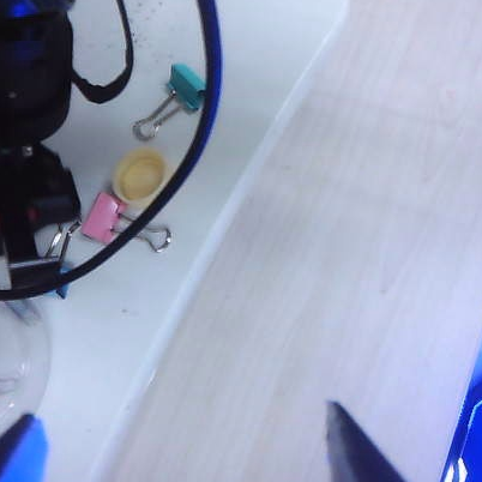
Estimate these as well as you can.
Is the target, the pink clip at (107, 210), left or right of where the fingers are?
left

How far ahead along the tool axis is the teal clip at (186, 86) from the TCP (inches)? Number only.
9.9

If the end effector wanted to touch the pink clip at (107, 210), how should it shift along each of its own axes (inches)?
left: 2.6 / down: 2.8 / forward: 7.9

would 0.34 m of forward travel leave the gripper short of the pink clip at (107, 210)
No

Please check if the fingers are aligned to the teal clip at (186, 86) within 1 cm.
No

